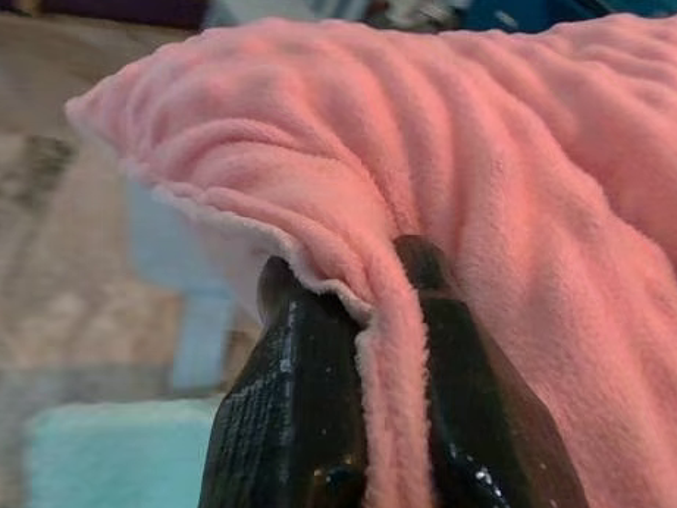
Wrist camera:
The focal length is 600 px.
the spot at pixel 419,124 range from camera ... 11.6 centimeters
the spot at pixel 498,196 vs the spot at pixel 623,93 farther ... the spot at pixel 623,93
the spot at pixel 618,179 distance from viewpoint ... 12.1 centimeters
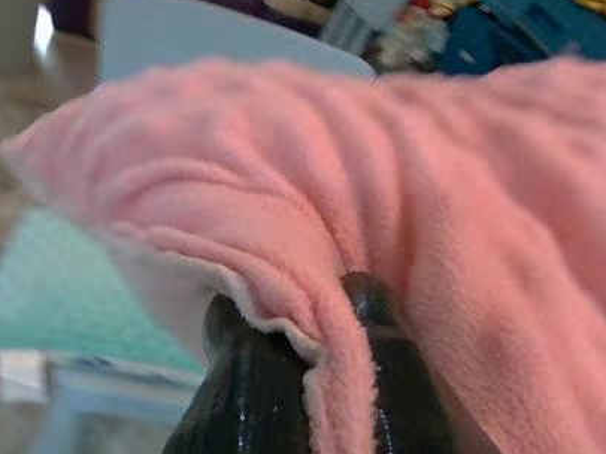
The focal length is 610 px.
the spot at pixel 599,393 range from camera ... 9.5 centimeters
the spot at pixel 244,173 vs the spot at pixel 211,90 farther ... the spot at pixel 211,90
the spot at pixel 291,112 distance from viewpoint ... 12.7 centimeters
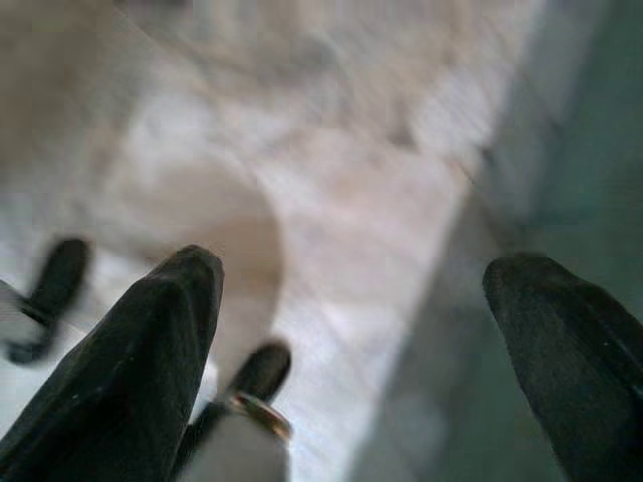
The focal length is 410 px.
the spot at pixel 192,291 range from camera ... 8.1 centimeters
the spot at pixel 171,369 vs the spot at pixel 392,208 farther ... the spot at pixel 392,208
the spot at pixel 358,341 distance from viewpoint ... 70.3 centimeters
